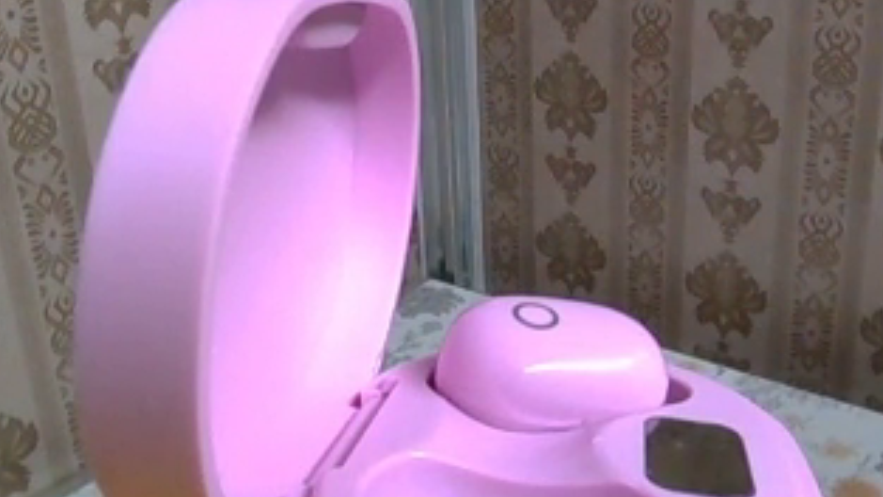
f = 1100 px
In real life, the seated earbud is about 0.020 m long.
